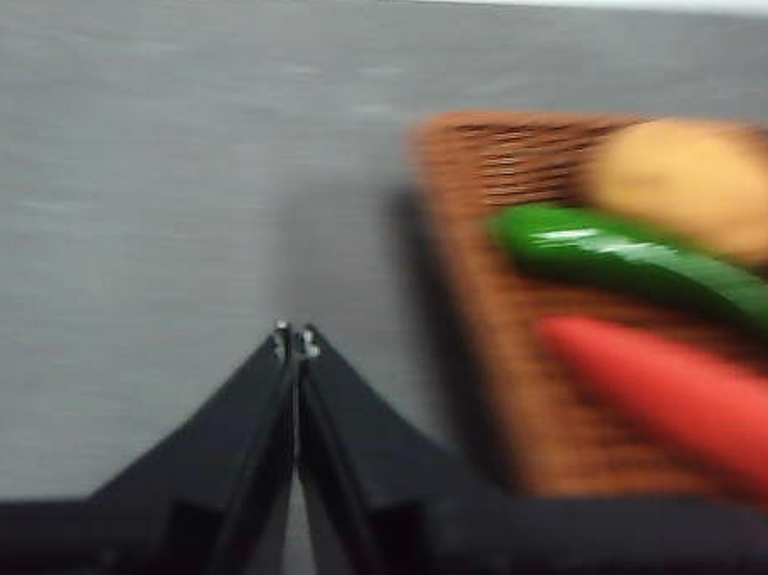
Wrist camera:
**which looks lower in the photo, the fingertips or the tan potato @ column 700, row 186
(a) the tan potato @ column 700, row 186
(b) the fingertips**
(b)

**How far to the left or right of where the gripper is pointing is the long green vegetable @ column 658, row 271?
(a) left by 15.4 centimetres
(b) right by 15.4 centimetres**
(b)

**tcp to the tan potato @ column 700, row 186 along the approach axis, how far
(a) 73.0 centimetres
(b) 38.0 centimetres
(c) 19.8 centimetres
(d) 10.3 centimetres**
(c)

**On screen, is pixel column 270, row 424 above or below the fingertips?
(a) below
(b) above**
(a)

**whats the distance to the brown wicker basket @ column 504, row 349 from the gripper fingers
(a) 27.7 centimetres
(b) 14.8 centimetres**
(b)

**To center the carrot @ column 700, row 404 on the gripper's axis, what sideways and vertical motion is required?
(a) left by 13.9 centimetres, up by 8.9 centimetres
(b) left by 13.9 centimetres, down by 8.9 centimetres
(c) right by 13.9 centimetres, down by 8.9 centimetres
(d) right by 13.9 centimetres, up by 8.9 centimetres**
(c)

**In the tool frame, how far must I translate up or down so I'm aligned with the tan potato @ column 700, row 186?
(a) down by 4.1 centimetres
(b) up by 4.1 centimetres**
(a)

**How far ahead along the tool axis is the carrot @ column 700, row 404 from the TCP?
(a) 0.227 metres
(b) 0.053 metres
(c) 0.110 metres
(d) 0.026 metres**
(c)

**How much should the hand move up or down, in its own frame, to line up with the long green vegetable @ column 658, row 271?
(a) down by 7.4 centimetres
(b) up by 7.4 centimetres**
(a)

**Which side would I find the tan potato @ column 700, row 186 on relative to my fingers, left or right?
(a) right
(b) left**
(a)

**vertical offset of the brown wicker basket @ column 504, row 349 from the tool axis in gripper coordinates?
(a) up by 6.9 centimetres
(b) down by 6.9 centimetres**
(b)

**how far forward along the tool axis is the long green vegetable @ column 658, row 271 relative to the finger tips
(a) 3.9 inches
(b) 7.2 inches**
(b)

